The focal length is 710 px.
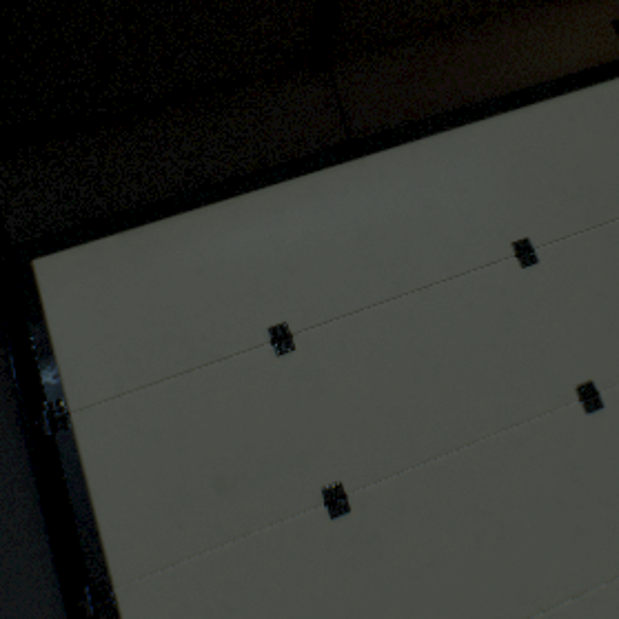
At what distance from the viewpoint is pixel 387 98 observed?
8.37ft

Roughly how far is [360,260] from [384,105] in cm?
61

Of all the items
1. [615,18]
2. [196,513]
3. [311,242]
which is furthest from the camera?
[615,18]

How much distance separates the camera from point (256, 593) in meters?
2.25

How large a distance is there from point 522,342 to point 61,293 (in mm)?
1533

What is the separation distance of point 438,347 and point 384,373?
20cm

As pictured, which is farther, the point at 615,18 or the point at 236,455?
the point at 615,18

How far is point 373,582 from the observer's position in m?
2.27

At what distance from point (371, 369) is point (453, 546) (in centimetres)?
58

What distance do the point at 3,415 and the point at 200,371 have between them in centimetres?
61

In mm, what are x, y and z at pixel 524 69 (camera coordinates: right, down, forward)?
(836, -934, 2605)

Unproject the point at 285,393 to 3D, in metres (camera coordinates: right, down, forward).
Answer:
(-0.07, 0.25, 2.34)

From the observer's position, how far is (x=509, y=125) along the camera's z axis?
254 cm

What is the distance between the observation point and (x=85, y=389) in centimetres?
231

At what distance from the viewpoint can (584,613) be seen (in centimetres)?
230

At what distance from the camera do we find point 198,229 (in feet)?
7.91

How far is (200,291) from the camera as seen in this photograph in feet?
7.81

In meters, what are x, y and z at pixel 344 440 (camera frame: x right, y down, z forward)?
(0.12, 0.39, 2.33)

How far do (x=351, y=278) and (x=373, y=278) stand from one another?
0.25 feet

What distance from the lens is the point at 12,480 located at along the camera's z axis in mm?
2288

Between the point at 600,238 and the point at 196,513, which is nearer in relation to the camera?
the point at 196,513

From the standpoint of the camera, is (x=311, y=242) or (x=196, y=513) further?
(x=311, y=242)

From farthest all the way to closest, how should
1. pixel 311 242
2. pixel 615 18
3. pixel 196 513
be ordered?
pixel 615 18 → pixel 311 242 → pixel 196 513
